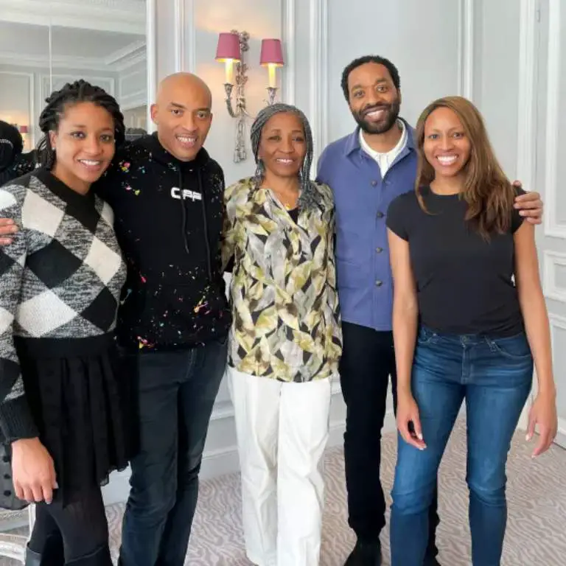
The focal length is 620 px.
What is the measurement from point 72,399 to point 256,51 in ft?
6.39

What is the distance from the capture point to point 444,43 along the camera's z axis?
3.16 metres

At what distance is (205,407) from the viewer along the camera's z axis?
1.63m

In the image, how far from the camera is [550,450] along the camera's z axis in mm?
2961

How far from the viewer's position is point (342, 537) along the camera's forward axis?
2197mm

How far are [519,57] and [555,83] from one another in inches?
10.3

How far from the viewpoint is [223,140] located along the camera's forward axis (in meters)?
2.68

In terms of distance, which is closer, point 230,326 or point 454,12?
point 230,326

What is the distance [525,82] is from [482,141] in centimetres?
182

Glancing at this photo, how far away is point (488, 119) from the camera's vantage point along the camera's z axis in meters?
3.29

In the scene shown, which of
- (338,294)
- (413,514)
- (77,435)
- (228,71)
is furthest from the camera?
(228,71)

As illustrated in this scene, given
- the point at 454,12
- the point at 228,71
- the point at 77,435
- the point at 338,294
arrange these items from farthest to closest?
the point at 454,12, the point at 228,71, the point at 338,294, the point at 77,435

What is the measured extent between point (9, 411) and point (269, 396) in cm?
72

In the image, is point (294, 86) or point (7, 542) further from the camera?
point (294, 86)

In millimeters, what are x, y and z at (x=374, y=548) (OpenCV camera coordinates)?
(287, 838, 1958)

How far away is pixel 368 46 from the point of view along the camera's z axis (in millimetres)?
2977

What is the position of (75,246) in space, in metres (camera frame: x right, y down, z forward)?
(-0.42, -0.07, 1.26)

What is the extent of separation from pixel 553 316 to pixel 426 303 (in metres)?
1.80

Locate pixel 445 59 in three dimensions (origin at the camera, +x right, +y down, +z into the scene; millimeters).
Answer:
(830, -1143, 3172)

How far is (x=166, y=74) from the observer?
250 centimetres

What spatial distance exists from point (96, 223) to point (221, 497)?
160cm

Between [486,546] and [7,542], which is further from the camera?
[7,542]

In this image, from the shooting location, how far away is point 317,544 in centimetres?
177
